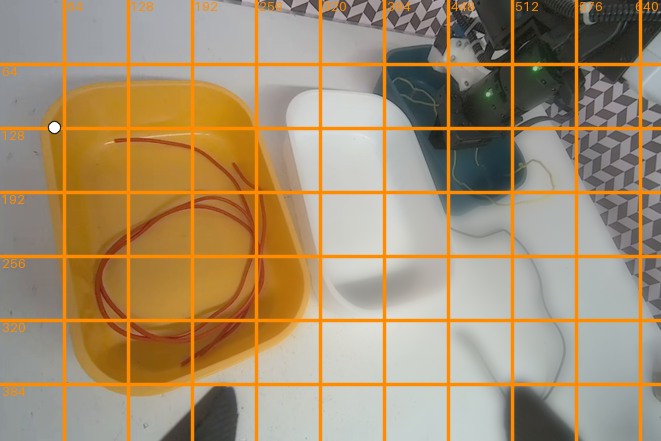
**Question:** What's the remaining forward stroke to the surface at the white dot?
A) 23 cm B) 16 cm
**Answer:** A)

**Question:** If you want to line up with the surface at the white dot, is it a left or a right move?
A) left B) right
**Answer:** A)

